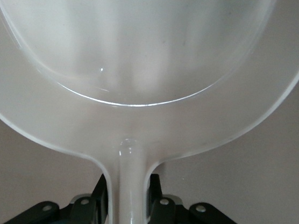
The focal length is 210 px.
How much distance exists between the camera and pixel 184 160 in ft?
0.686

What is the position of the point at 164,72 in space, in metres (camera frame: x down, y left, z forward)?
(-0.032, -0.012, 0.173)

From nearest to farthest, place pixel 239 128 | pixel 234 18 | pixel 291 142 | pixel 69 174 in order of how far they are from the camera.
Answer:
pixel 239 128
pixel 234 18
pixel 291 142
pixel 69 174

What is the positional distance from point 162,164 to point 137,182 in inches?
3.08

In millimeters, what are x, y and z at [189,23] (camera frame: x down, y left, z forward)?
(-67, -30, 159)

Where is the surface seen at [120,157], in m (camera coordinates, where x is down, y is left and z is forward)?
(0.032, 0.021, 0.145)

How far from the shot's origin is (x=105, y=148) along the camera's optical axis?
0.482 ft

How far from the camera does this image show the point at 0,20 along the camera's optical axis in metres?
0.152

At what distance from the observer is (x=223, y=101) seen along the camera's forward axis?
15.7 centimetres

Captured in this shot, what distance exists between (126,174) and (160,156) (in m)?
0.026

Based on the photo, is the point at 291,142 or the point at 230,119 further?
the point at 291,142

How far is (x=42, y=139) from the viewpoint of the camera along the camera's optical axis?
131mm

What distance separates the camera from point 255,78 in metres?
0.146

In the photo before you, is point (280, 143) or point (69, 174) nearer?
point (280, 143)

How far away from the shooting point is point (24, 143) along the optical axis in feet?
0.674

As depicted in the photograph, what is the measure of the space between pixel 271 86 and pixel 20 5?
0.613 feet

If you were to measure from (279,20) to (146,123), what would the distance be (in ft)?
0.384

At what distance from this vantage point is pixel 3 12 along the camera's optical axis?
0.503ft

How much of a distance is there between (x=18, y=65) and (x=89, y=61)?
2.09 inches

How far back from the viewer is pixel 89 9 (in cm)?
15.6

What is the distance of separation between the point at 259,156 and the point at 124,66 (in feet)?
0.506

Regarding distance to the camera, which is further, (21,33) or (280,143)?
(280,143)

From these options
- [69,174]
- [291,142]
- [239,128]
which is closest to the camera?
[239,128]
